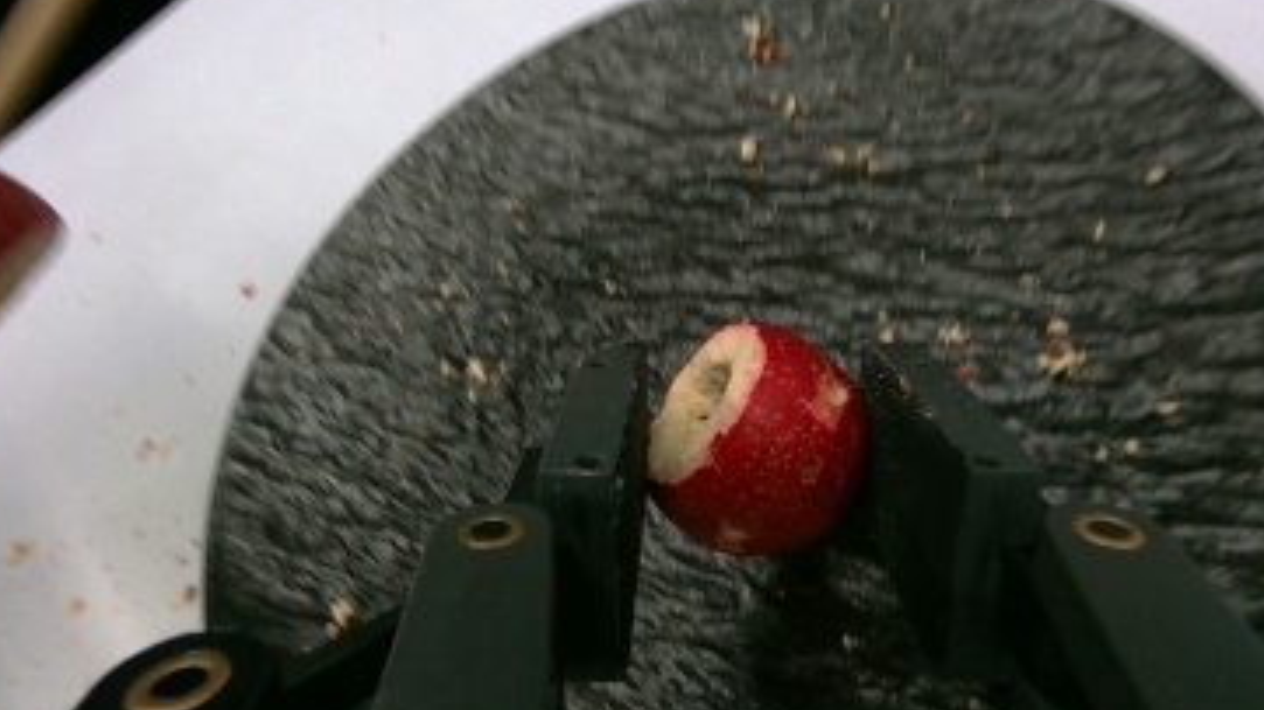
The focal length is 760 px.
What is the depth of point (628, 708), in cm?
11.7
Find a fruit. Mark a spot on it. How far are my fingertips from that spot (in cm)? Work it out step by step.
Where the fingertips would meet: pixel (752, 382), depth ~ 11.2 cm
Fruit: pixel (761, 417), depth ~ 8.6 cm
Forward = object depth - fingertip depth = 8.6 - 11.2 = -2.6 cm
Right of the fingertips ~ -0.1 cm
Down from the fingertips ~ 0.2 cm
Straight-line distance = sqrt(forward**2 + right**2 + down**2) = sqrt((-2.6)**2 + (-0.1)**2 + 0.2**2) = 2.6 cm
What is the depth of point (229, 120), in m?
0.305
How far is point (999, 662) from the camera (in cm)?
7.2
